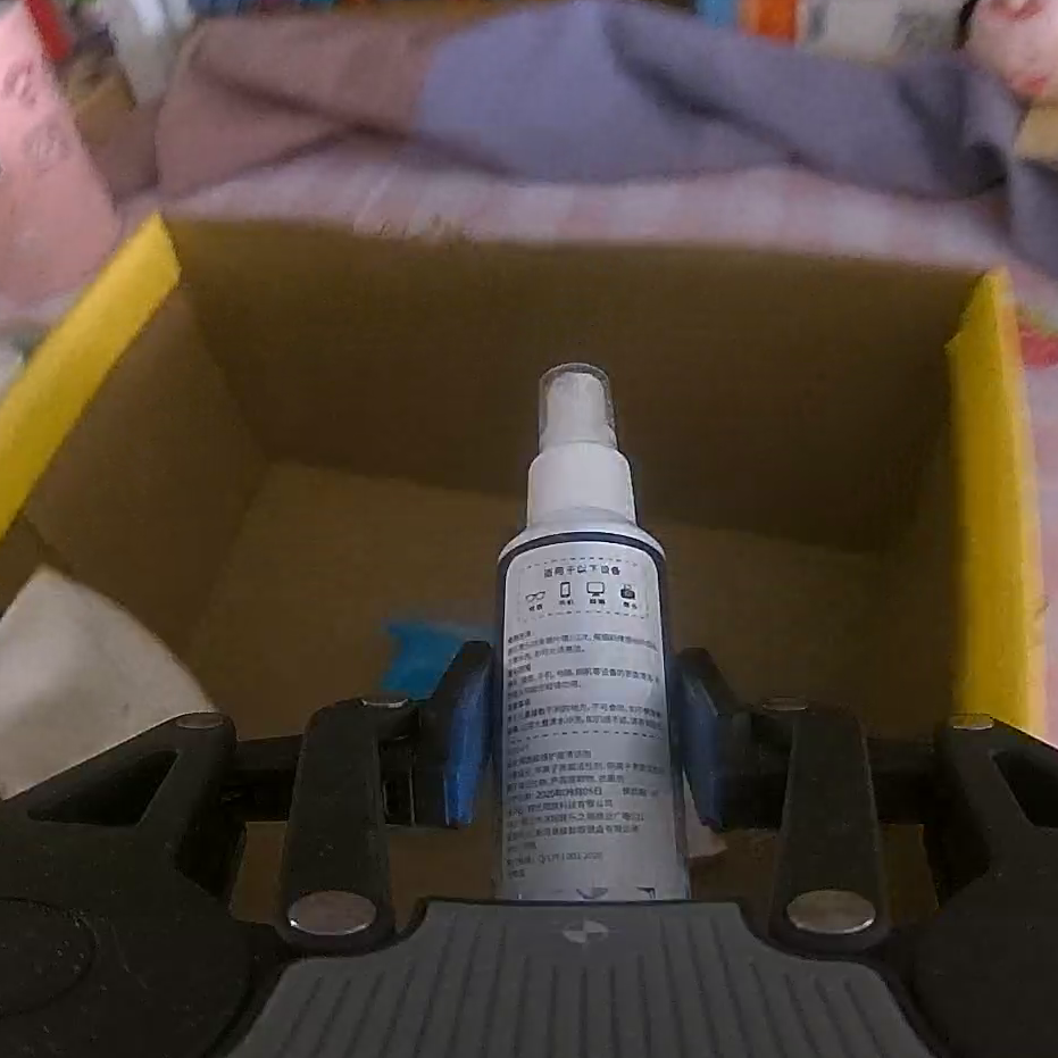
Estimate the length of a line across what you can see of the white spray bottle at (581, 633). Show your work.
Actual span: about 2.7 cm
Edge pixels: (500, 633), (668, 633)
Span in the image = 668 - 500 = 168 px
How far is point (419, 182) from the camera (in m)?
0.44
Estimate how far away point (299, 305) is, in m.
0.24
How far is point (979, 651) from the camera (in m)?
0.14
